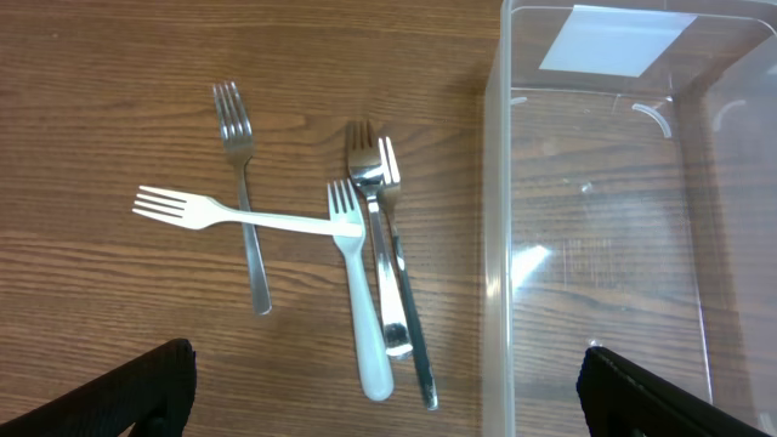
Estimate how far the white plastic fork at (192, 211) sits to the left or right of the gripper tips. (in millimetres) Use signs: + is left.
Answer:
153
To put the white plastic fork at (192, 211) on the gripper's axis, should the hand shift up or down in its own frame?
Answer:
down
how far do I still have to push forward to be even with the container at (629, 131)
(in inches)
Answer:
10.0
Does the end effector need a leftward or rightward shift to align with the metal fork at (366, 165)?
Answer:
left
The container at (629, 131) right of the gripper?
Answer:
yes
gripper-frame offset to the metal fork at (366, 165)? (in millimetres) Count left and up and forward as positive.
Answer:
[18, -25, 224]
